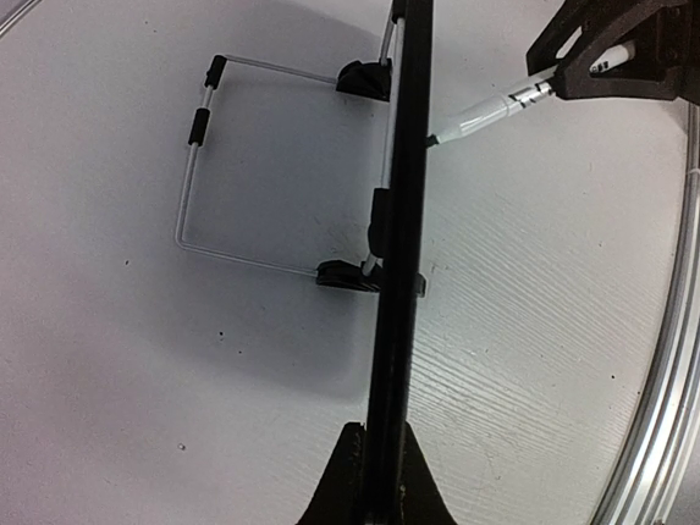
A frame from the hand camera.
For the fingers to line up with the marker at (489, 116), the hand should shift 3.7 cm to the right.
Measured from the fingertips, the whiteboard at (412, 122) is 7.3 cm away.
In the gripper's forward direction, the gap from the tips to the marker at (489, 116) measures 7.9 cm.
